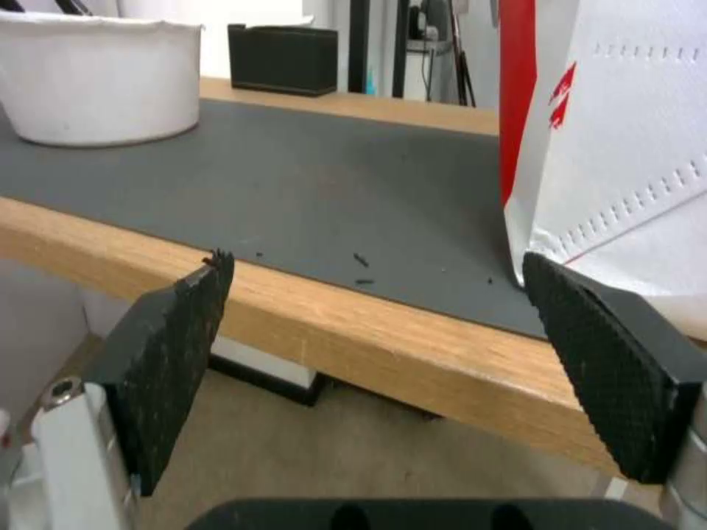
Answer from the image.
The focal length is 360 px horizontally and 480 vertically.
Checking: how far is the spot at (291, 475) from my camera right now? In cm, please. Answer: 103.2
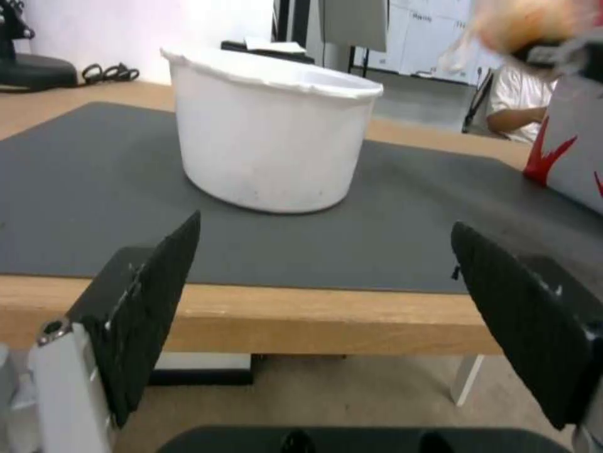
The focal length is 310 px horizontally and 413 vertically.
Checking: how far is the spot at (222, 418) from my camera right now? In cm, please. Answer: 100.7
